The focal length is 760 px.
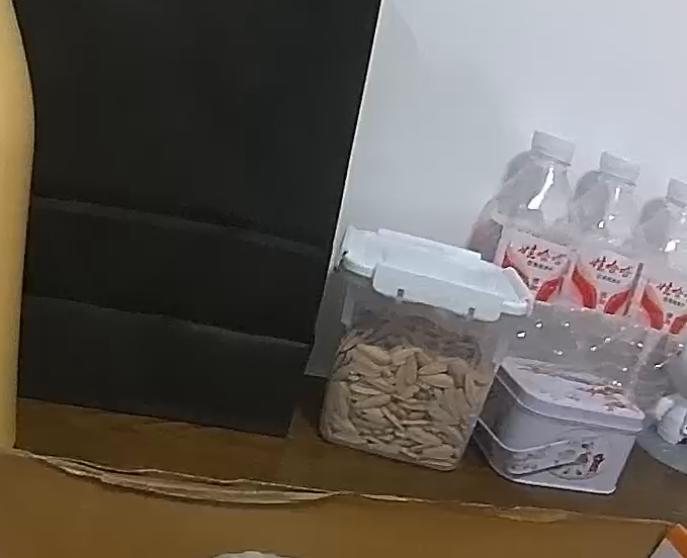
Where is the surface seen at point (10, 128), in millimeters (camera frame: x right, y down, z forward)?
(-145, -73, 313)

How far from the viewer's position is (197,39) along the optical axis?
1.352 ft

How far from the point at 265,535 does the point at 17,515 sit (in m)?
0.10

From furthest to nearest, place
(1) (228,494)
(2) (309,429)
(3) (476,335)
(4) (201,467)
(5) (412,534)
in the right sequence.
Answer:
(2) (309,429) > (3) (476,335) > (4) (201,467) > (5) (412,534) > (1) (228,494)

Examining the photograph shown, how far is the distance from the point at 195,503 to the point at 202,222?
20.4cm

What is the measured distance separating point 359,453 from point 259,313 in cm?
11.2

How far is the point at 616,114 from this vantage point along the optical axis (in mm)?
575

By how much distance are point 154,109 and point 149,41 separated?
1.59 inches

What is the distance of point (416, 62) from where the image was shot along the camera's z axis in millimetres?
544

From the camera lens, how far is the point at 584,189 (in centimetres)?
57.7

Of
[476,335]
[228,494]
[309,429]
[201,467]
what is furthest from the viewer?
[309,429]

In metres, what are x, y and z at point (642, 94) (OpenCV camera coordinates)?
(0.246, -0.159, 0.574)

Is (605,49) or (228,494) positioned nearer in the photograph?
(228,494)

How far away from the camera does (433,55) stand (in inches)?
21.41

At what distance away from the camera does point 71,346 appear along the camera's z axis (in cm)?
44.1

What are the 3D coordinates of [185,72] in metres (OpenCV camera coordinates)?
(-0.085, -0.121, 0.417)

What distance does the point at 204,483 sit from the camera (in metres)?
0.28

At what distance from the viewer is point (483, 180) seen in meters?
0.58

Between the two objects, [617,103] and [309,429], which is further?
[617,103]

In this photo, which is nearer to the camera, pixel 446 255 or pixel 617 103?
pixel 446 255

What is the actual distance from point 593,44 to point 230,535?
46.9cm

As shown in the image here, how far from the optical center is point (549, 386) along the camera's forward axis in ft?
1.66

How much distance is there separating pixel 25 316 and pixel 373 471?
0.24m
